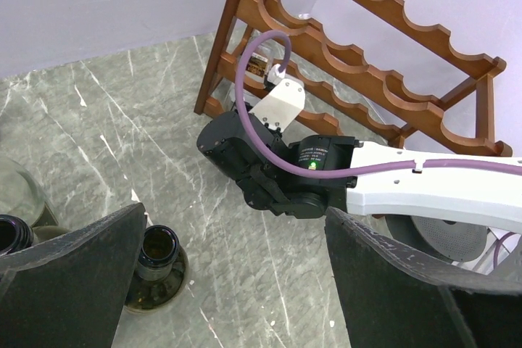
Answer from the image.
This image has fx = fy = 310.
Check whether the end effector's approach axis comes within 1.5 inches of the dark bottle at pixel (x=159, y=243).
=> No
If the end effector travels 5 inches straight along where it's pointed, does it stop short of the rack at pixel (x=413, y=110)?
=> Yes
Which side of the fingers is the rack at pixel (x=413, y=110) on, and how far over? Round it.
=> 9 inches to the right
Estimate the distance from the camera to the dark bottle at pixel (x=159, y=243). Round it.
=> Around 8 inches
